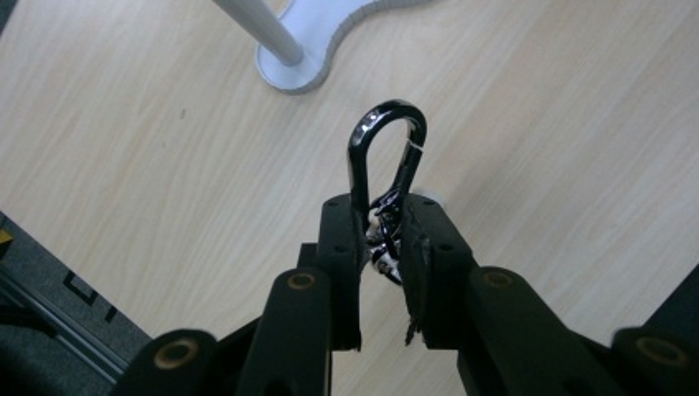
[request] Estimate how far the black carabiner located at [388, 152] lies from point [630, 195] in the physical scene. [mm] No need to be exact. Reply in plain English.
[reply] It's about 178 millimeters.
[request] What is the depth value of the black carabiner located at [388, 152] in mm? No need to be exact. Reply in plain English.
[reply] Estimated at 285 millimeters.
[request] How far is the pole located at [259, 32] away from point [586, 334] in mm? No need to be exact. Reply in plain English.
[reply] They're about 312 millimeters apart.
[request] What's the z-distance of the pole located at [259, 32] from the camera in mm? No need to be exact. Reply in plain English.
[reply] Roughly 218 millimeters.
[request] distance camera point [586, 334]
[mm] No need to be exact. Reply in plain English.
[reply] Somewhere near 265 millimeters.
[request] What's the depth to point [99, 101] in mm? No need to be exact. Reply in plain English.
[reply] 329 millimeters.
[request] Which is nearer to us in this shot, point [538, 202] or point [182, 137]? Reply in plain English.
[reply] It looks like point [538, 202] is nearer.
